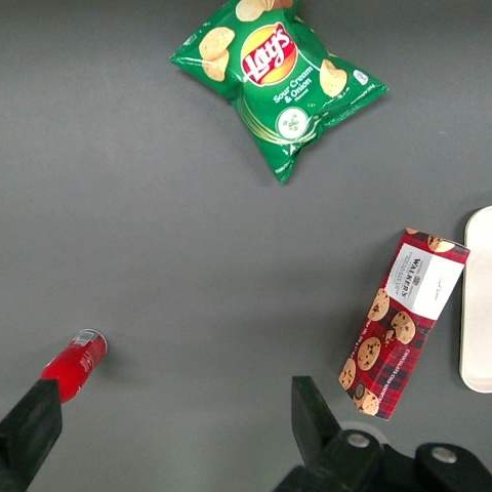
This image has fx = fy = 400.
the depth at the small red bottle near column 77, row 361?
Roughly 19.7 inches
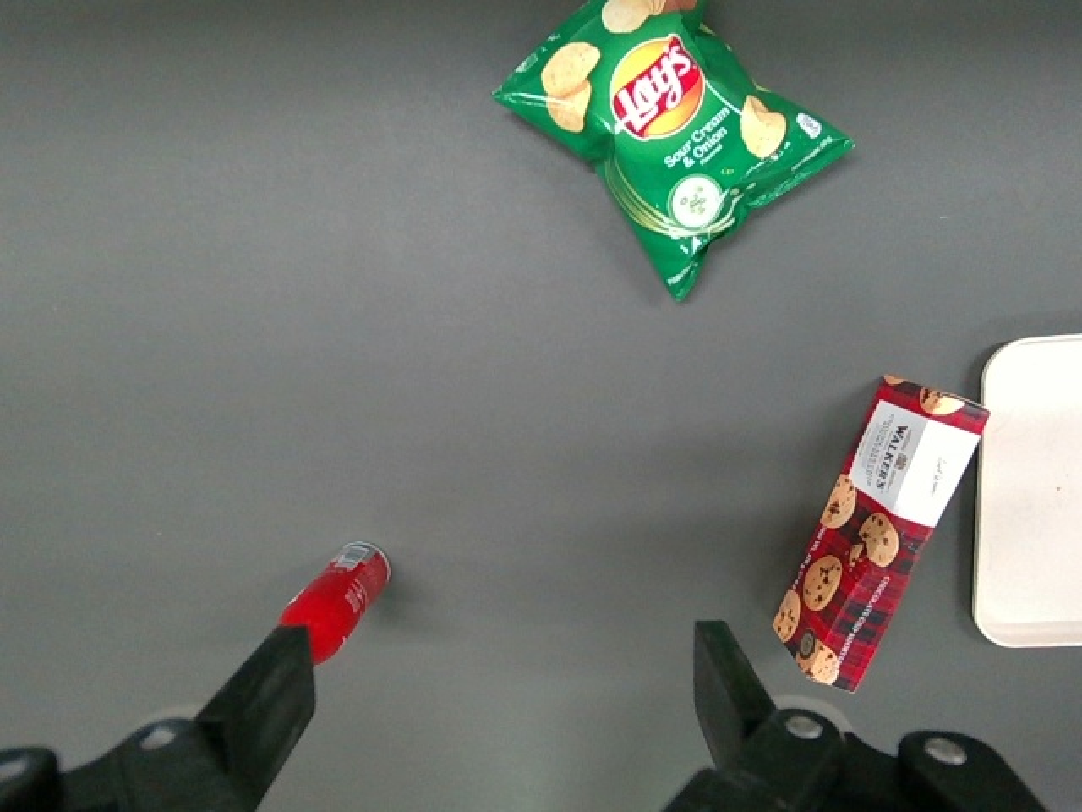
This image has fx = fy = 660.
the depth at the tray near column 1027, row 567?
Roughly 21.9 inches
